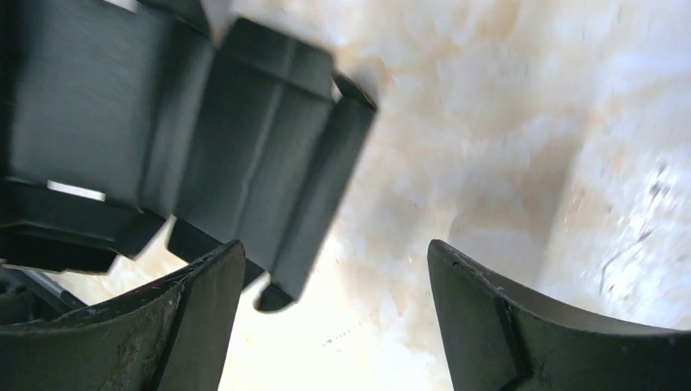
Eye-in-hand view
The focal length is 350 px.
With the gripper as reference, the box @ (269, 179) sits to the left.
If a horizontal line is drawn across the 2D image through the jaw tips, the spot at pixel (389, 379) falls below it.
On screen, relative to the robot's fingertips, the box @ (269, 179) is higher.
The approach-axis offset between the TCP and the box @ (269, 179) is 2.6 in.
